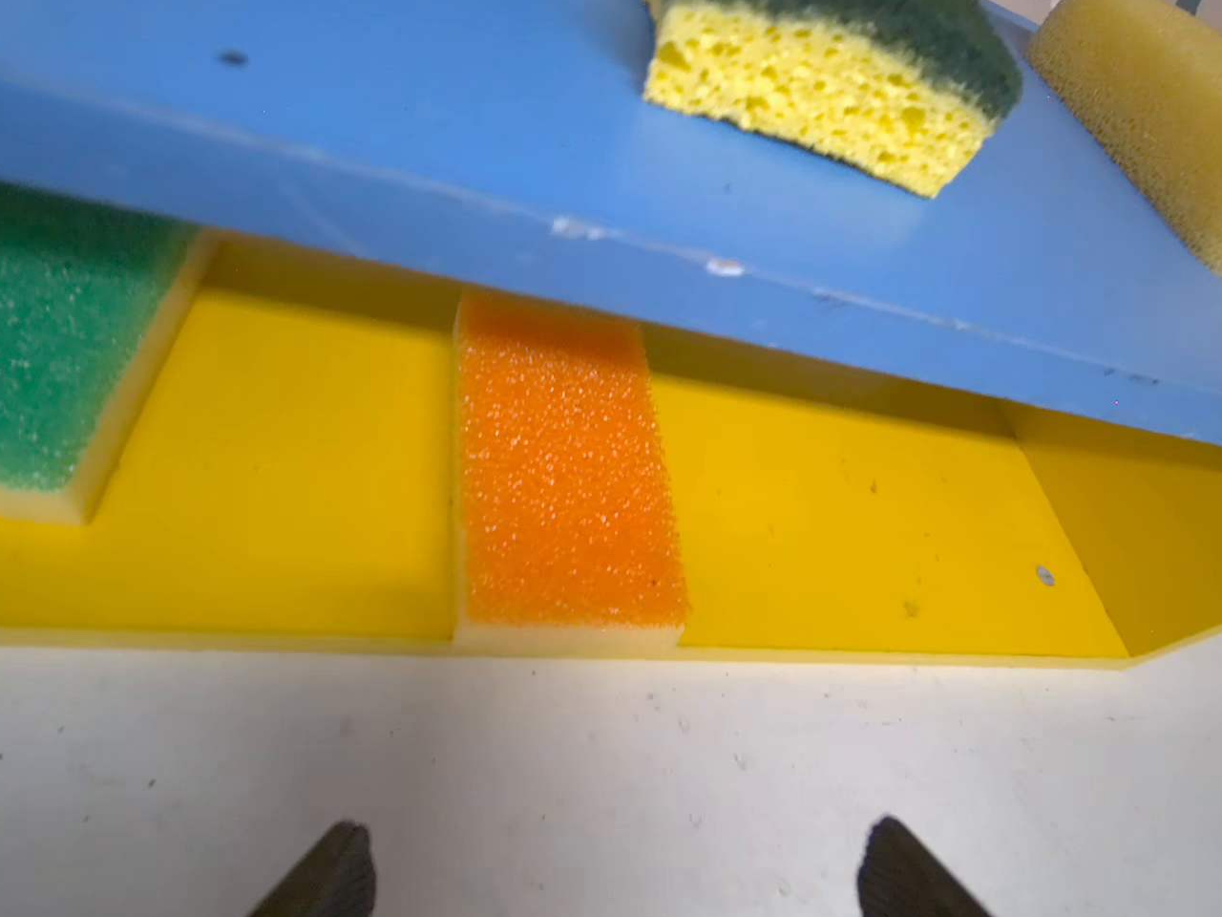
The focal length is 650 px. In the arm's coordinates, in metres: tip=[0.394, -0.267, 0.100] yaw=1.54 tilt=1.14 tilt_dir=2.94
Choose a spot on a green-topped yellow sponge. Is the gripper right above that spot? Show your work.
Green-topped yellow sponge: at (821, 32)
Where the gripper would land: (478, 914)
Error right in the picture ~ 0.009 m
Error up in the picture ~ 0.097 m
Picture right, in the arm's axes = (cos(yaw), sin(yaw)) = (cos(1.54), sin(1.54)) = (0.031, 1.000)
Picture up, in the arm's axes = (-sin(yaw), cos(yaw)) = (-1.000, 0.031)
Move = error right * picture right + error up * picture up = 0.009 * (0.031, 1.000) + 0.097 * (-1.000, 0.031) = (-0.097, 0.012) m
New position = tip + move = (0.394, -0.267) + (-0.097, 0.012) = (0.297, -0.255) m
Length of the move = sqrt((-0.097)**2 + 0.012**2) = 0.098 m
Lined up (within 0.02 m)? 0.098 >= 0.02, so no
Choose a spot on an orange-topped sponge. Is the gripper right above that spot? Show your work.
Orange-topped sponge: at (573, 570)
Where the gripper would land: (478, 914)
Error right in the picture ~ 0.012 m
Error up in the picture ~ 0.077 m
Picture right, in the arm's axes = (cos(yaw), sin(yaw)) = (cos(1.54), sin(1.54)) = (0.031, 1.000)
Picture up, in the arm's axes = (-sin(yaw), cos(yaw)) = (-1.000, 0.031)
Move = error right * picture right + error up * picture up = 0.012 * (0.031, 1.000) + 0.077 * (-1.000, 0.031) = (-0.077, 0.014) m
New position = tip + move = (0.394, -0.267) + (-0.077, 0.014) = (0.317, -0.253) m
Length of the move = sqrt((-0.077)**2 + 0.014**2) = 0.078 m
Lined up (within 0.02 m)? 0.078 >= 0.02, so no
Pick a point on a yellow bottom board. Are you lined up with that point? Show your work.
Yellow bottom board: at (866, 514)
Where the gripper would land: (478, 914)
Error right in the picture ~ 0.144 m
Error up in the picture ~ 0.134 m
Picture right, in the arm's axes = (cos(yaw), sin(yaw)) = (cos(1.54), sin(1.54)) = (0.031, 1.000)
Picture up, in the arm's axes = (-sin(yaw), cos(yaw)) = (-1.000, 0.031)
Move = error right * picture right + error up * picture up = 0.144 * (0.031, 1.000) + 0.134 * (-1.000, 0.031) = (-0.130, 0.148) m
New position = tip + move = (0.394, -0.267) + (-0.130, 0.148) = (0.264, -0.119) m
Length of the move = sqrt((-0.130)**2 + 0.148**2) = 0.197 m
Lined up (within 0.02 m)? 0.197 >= 0.02, so no
